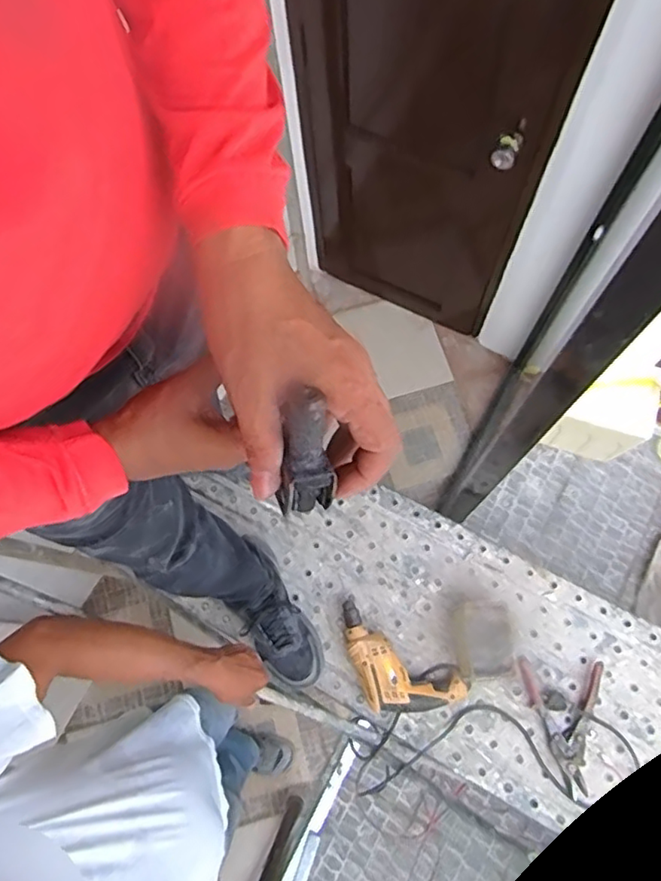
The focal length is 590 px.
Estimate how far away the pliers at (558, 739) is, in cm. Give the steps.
Opposite edges: (594, 663), (586, 798)
Real span across the line of sight ≈ 24.7 cm
Span in the image = √((594 - 586)² + (798 - 663)²) = 135 px
Distance = focal length · real span / span in the image = 590 · 24.7 / 135 = 107.9 cm
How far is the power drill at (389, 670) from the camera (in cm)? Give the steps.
Opposite edges: (341, 609), (467, 693)
Real span across the line of sight ≈ 28.4 cm
Span in the image = √((467 - 341)² + (693 - 609)²) = 151 px
Distance = focal length · real span / span in the image = 590 · 28.4 / 151 = 111.0 cm
